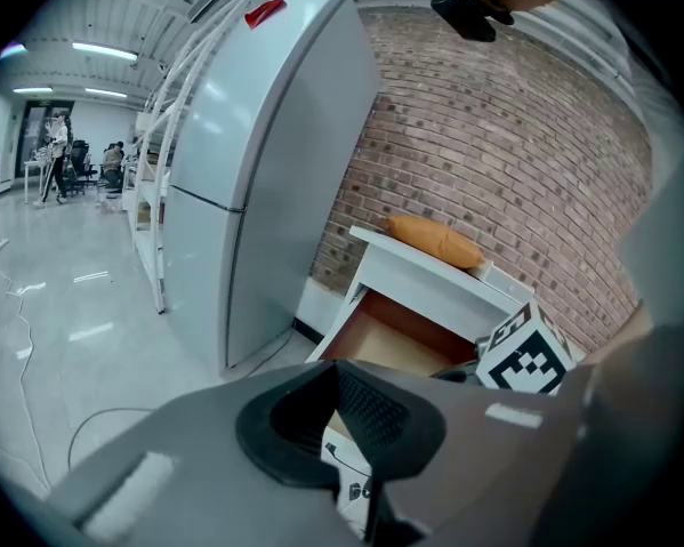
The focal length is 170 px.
The distance from the surface at column 336, row 195 to the surface at column 473, row 222 is 67.1 centimetres.
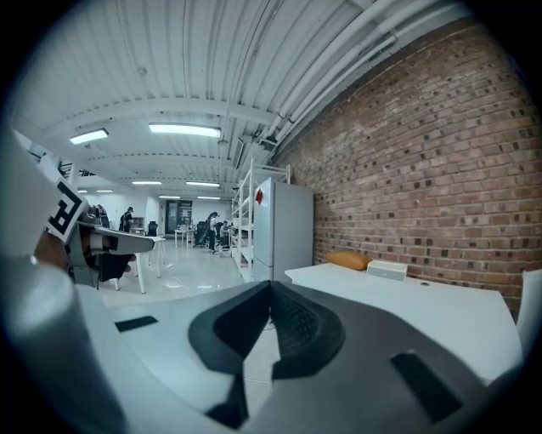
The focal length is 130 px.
The distance from the surface at column 203, row 271 to the surface at column 321, row 154 is 306.5 centimetres.
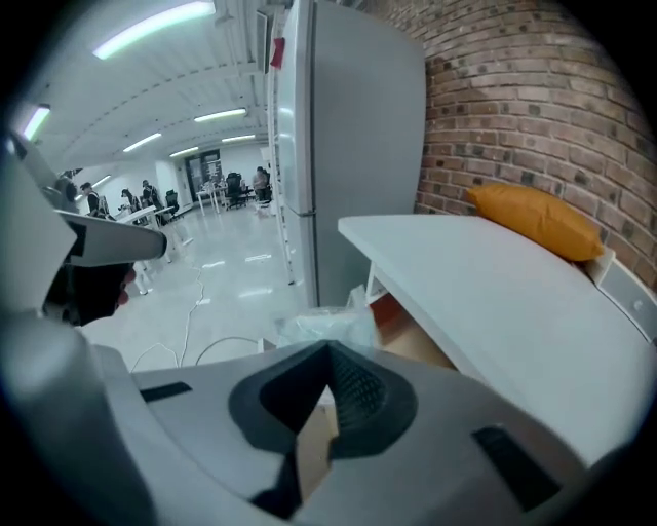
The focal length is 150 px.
The distance from the surface at column 256, row 274 to the surface at column 335, row 220 is 116.1 centimetres.
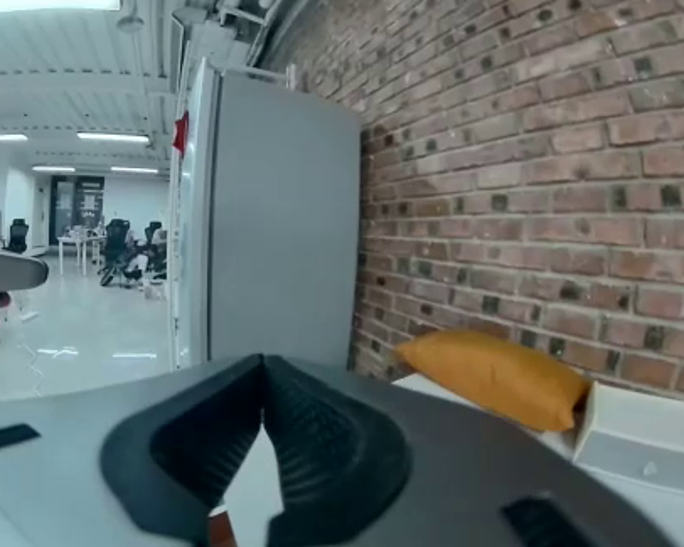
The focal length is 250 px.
The distance from the surface at column 96, row 320 to the surface at column 290, row 177 is 272.0 centimetres.
